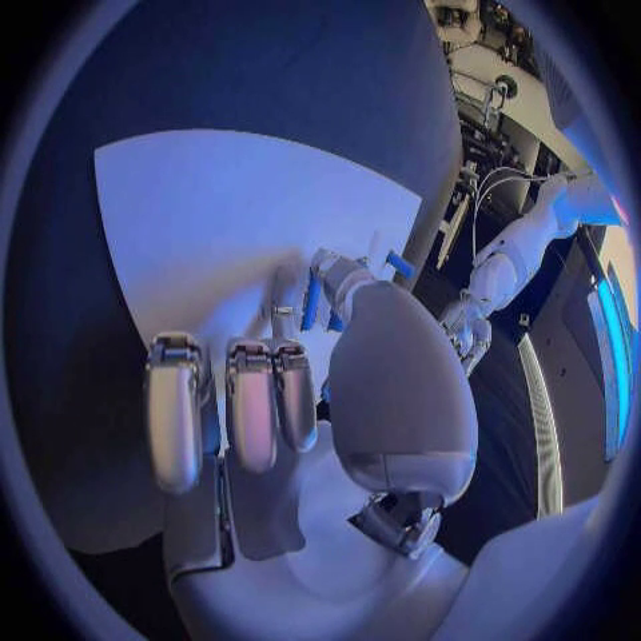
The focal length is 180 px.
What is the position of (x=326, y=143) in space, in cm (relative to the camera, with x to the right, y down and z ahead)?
(0.7, -9.8, 10.3)

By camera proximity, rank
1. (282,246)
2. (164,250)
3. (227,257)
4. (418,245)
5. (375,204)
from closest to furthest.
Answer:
(164,250) < (227,257) < (282,246) < (375,204) < (418,245)

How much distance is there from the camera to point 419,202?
0.921 ft

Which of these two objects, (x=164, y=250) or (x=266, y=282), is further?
(x=266, y=282)

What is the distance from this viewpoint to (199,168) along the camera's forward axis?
0.062 m

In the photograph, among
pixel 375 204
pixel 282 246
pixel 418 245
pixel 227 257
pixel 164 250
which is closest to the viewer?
pixel 164 250

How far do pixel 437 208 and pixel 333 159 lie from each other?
1.553 ft

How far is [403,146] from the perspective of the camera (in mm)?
163

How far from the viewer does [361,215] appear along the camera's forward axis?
17.1cm

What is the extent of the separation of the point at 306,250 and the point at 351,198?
6.0 cm

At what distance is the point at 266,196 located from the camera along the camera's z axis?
0.095 meters

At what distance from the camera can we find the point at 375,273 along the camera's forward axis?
25.0 cm

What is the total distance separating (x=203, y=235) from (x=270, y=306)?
0.230 feet

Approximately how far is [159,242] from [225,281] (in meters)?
0.044

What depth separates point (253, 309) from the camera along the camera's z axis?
0.423ft

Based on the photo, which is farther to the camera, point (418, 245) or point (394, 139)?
point (418, 245)

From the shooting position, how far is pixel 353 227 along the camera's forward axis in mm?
170

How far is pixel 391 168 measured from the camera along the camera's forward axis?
16.9 cm

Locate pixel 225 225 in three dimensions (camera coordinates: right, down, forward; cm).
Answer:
(-5.0, -4.1, 8.6)

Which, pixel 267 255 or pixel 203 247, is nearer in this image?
pixel 203 247

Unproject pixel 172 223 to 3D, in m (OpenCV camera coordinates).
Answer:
(-0.068, -0.036, 0.065)

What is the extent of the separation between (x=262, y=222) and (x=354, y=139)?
0.309 ft

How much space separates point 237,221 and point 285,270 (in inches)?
1.99
